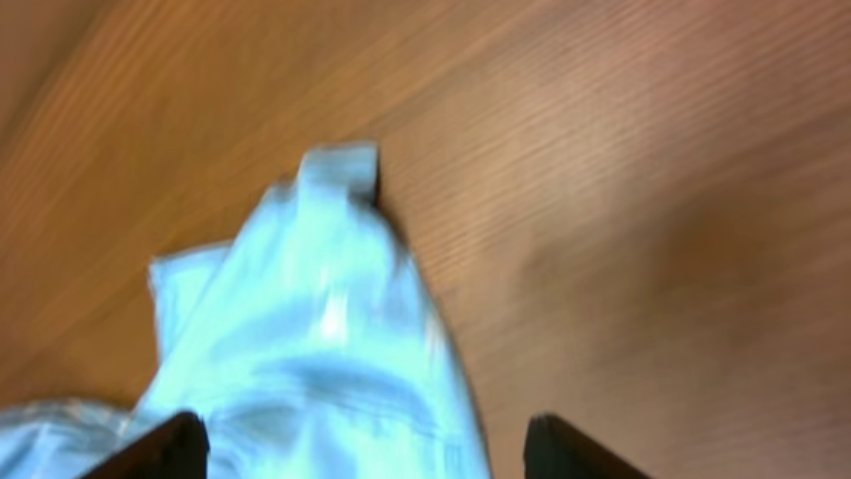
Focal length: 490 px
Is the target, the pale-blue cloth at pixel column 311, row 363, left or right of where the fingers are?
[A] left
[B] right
[A]
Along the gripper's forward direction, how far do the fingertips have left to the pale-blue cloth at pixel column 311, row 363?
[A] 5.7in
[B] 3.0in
[A]
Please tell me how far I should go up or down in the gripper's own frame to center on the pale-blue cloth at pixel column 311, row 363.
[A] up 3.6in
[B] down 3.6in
[B]
